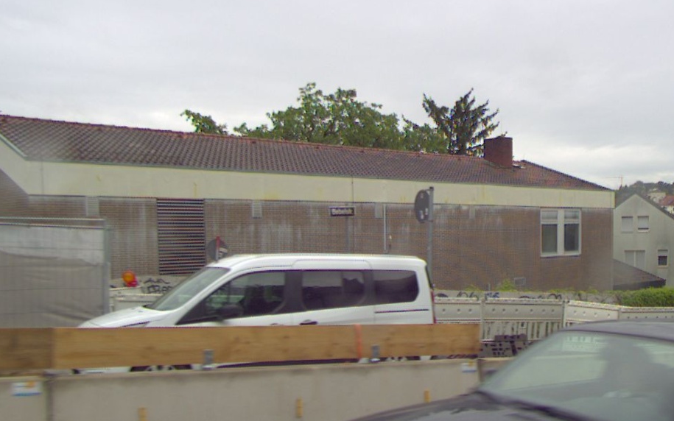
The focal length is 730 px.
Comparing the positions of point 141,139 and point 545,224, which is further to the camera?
point 545,224

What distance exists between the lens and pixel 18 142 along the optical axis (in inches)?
782

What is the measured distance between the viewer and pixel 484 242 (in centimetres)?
2953

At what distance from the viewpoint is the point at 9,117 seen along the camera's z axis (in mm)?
23241

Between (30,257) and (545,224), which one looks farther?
(545,224)

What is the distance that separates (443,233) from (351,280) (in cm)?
1888

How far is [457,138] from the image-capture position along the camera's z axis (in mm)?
55077

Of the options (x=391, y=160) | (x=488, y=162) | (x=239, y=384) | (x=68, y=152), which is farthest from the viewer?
(x=488, y=162)

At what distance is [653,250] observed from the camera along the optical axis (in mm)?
57770

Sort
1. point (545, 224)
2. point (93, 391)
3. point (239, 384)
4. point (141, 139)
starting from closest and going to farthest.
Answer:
point (93, 391) < point (239, 384) < point (141, 139) < point (545, 224)

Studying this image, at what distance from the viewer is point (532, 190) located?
31640mm

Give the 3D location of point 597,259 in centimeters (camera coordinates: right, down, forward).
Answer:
(1290, 228, 3485)

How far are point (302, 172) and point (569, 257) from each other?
50.9 feet

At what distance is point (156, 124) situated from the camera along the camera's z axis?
26.8 metres

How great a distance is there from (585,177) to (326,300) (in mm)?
30482

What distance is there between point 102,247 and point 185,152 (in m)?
13.4

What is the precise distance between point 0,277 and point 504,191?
23594 millimetres

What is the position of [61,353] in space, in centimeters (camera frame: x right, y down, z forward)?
(-183, 93, 495)

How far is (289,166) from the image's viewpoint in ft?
77.5

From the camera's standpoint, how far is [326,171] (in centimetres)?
2453

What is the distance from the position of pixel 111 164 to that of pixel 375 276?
492 inches

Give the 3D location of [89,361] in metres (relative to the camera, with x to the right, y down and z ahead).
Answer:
(-1.67, 0.99, 4.99)

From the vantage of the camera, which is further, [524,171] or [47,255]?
[524,171]
